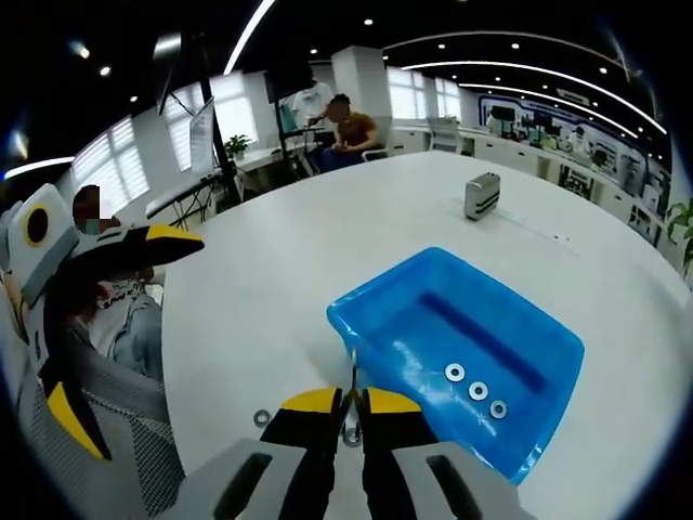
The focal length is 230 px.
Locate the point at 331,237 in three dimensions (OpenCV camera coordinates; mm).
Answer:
(-28, -61, 351)

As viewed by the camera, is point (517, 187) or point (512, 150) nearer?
point (517, 187)

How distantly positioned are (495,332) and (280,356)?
0.626 feet

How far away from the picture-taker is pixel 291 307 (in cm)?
24.4

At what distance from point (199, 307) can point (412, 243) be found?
0.308 meters

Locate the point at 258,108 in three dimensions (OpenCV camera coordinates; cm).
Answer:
(-163.4, -299.8, 303.3)

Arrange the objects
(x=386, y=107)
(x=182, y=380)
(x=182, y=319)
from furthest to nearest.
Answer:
(x=386, y=107) > (x=182, y=319) > (x=182, y=380)

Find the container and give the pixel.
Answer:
[541,358]

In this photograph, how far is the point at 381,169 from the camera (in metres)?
0.676

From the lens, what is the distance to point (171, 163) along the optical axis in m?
2.644

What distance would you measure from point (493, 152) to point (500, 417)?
2662 mm

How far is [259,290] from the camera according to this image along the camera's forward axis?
0.271m

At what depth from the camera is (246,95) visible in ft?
9.080

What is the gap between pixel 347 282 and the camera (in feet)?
0.869

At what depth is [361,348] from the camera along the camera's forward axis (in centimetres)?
14.0

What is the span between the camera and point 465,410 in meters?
0.132

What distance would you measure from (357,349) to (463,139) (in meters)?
3.008

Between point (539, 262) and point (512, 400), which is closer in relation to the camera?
point (512, 400)
